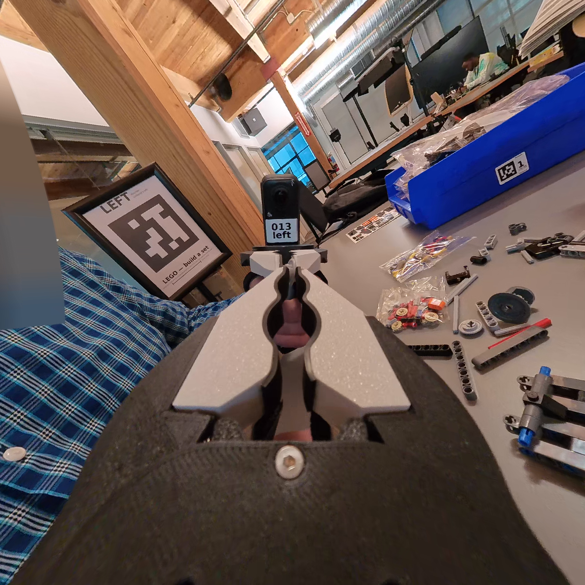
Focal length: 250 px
Of the surface at 526,470 and the surface at 83,142, the camera is closer to the surface at 526,470.
The surface at 504,471 lies at roughly 14.0 centimeters from the camera.
From the camera's viewpoint, the farther of the surface at 62,377 and the surface at 213,323 is the surface at 62,377.
